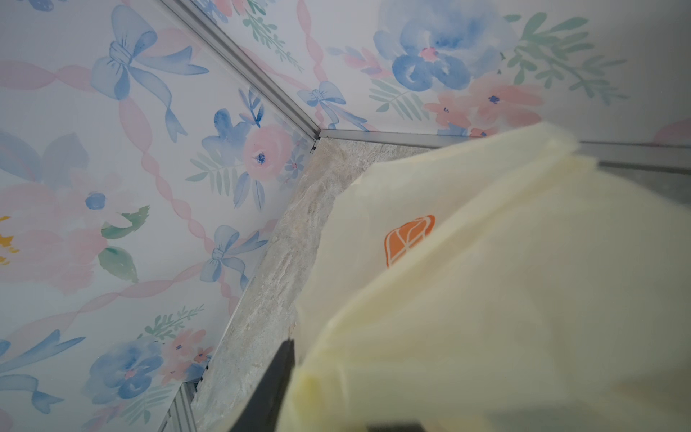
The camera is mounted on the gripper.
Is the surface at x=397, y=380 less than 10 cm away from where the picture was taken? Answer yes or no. Yes.
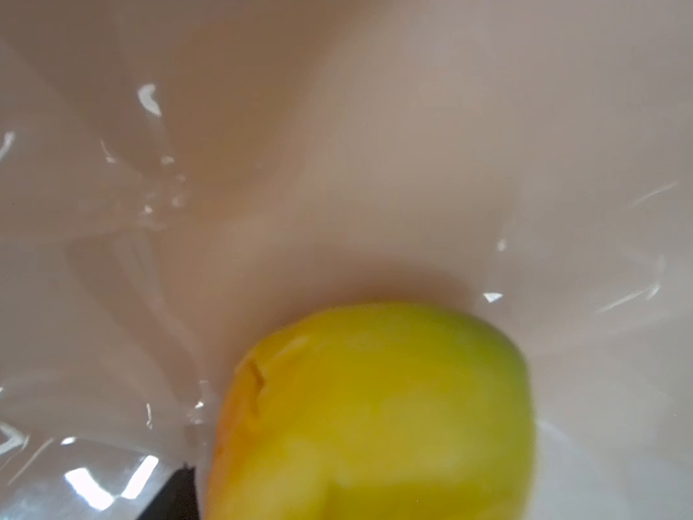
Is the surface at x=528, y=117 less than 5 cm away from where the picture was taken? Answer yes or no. No.
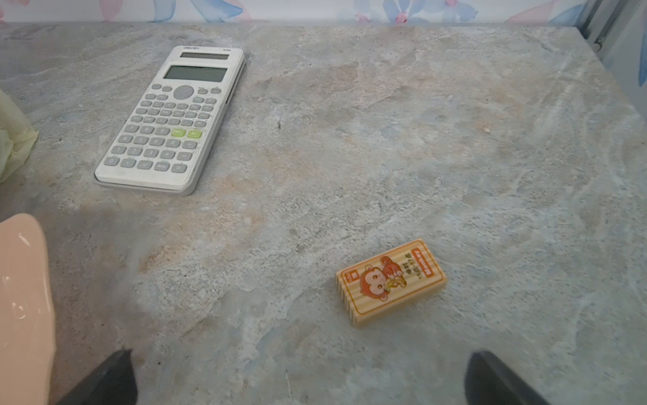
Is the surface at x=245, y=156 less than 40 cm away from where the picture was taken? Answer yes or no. Yes.
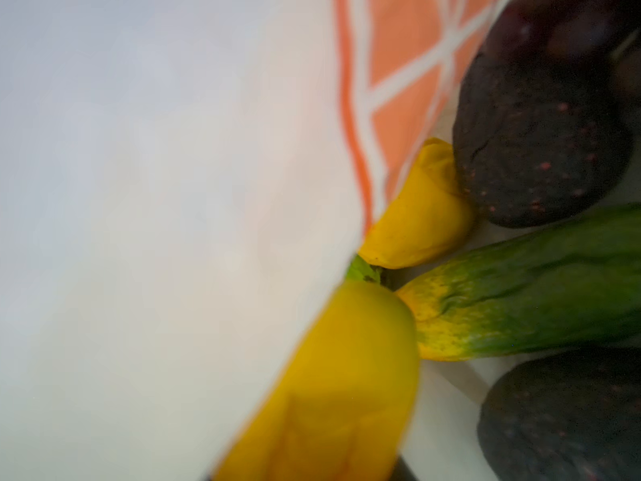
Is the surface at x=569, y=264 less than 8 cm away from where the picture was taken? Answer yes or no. No.
